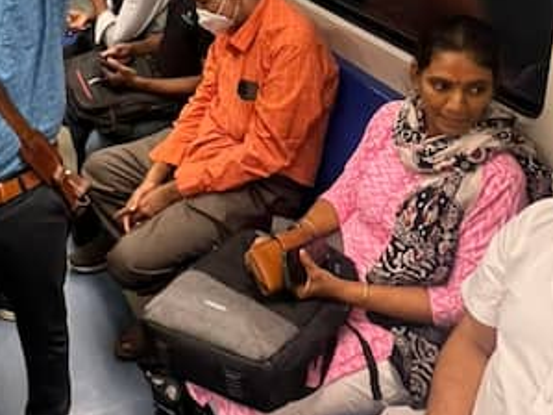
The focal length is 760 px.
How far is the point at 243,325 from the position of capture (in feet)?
6.77

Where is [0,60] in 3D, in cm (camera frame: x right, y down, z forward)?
(-66, -35, 174)

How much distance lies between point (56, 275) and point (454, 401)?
3.55ft

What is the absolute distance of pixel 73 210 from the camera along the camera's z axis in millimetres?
2008

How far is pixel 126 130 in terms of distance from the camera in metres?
3.58

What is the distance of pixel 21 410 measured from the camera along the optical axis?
2.78 m

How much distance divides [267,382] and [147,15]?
2438 mm

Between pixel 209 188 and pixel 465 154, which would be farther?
pixel 209 188

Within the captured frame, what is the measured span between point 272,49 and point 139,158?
2.90ft

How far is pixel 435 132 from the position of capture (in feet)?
7.06

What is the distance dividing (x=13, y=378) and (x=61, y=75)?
1458mm

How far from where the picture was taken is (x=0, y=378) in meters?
2.90

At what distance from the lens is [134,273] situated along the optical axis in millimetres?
2766

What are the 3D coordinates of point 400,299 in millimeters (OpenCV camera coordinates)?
(329, 241, 2124)

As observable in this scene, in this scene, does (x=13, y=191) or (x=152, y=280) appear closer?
(x=13, y=191)

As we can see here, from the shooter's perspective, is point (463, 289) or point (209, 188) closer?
point (463, 289)

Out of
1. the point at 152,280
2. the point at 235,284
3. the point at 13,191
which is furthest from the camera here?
the point at 152,280

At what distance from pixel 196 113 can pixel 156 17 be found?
1057 mm

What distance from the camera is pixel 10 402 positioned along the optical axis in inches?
110

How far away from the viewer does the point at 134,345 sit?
3020 mm

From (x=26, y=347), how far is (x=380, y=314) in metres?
1.03

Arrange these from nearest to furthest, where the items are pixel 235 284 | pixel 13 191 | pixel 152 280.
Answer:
1. pixel 13 191
2. pixel 235 284
3. pixel 152 280

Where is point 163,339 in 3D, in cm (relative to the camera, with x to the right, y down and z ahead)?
(-31, 36, 212)
